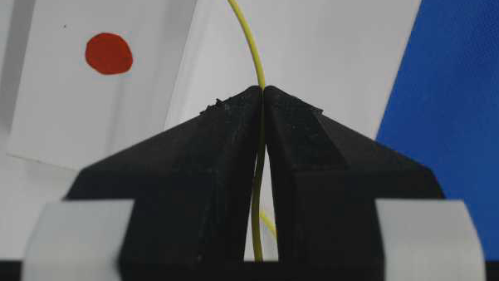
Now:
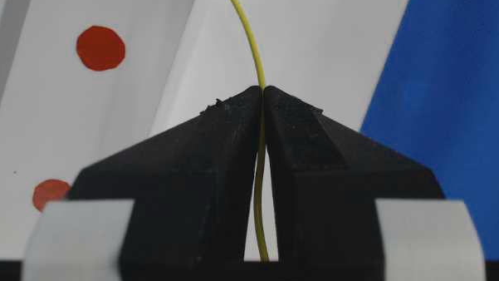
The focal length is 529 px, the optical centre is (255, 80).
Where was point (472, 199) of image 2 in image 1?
out of view
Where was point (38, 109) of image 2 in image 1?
out of view
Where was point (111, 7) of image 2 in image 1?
out of view
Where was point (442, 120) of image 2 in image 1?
out of view
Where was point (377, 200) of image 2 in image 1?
on the gripper
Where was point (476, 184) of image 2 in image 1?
out of view
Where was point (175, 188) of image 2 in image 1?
on the gripper
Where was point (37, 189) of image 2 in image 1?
[90, 45]
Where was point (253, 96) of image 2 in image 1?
on the gripper
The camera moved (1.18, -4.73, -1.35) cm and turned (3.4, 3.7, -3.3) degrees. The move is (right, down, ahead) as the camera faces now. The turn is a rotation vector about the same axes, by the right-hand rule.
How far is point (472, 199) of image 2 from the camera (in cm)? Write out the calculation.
Match in image 1: out of view, so can't triangulate
Estimated depth ≈ 25.5 cm
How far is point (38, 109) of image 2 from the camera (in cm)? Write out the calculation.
Match in image 1: out of view, so can't triangulate
Estimated depth ≈ 19.6 cm
